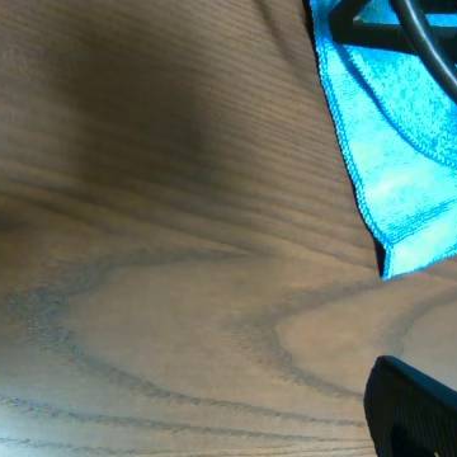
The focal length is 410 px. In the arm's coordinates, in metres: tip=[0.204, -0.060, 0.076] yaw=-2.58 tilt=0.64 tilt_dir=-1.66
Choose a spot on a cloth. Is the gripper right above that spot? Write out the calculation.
Cloth: at (437, 177)
Going straight down, the gripper lands at: (84, 315)
Offset right in the image ≈ 0.221 m
Offset up in the image ≈ 0.076 m
Image right, in the arm's axes = (cos(yaw), sin(yaw)) = (cos(-2.58), sin(-2.58)) = (-0.846, -0.533)
Image up, in the arm's axes = (-sin(yaw), cos(yaw)) = (0.533, -0.846)
Move = offset right × image right + offset up × image up = 0.221 × (-0.846, -0.533) + 0.076 × (0.533, -0.846) = (-0.146, -0.182) m
Goal = tip + move = (0.204, -0.060) + (-0.146, -0.182) = (0.058, -0.242) m
Distance to move = √((-0.146)² + (-0.182)²) = 0.233 m
Lined up (within 0.02 m)? 0.233 ≥ 0.02, so no
